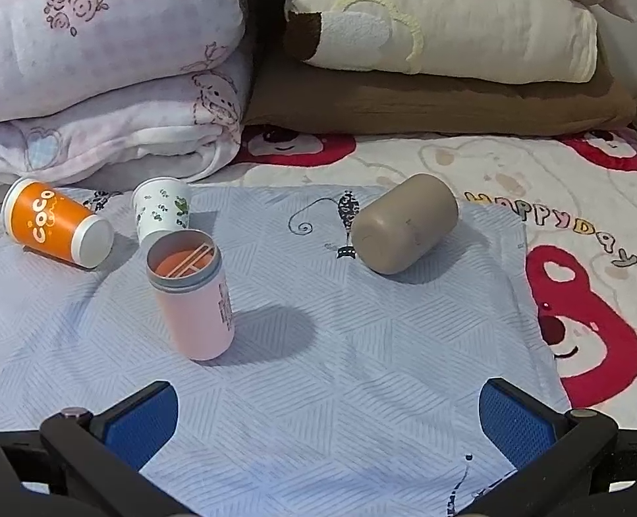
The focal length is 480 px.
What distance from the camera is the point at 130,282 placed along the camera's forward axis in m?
0.51

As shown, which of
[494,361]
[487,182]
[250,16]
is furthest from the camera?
[250,16]

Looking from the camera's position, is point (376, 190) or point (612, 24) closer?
point (376, 190)

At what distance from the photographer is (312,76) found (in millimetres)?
697

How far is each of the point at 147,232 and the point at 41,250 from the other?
0.15m

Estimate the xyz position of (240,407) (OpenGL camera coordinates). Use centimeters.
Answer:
(-6.8, -12.8, -40.7)

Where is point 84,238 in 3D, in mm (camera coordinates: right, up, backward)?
(-253, 23, -491)

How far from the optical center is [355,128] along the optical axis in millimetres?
738

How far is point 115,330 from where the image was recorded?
46.4cm

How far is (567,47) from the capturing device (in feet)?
2.08

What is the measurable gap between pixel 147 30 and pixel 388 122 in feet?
1.24

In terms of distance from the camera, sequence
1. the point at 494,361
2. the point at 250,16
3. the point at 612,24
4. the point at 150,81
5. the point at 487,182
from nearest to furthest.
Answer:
the point at 494,361 → the point at 150,81 → the point at 487,182 → the point at 250,16 → the point at 612,24

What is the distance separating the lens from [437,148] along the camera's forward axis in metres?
0.73

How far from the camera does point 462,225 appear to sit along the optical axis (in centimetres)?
59.5

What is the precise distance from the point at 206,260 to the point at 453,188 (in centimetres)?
40.7

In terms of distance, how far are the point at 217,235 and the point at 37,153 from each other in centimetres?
30.6

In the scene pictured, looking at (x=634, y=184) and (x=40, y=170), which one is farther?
(x=634, y=184)

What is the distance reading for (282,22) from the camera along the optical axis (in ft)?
2.44

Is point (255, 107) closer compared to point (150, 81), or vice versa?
point (150, 81)

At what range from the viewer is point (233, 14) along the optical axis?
563 millimetres

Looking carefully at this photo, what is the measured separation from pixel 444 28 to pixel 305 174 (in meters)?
0.29

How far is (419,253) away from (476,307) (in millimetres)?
81

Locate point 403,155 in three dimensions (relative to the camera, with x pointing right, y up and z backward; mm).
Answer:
(126, 154, -718)
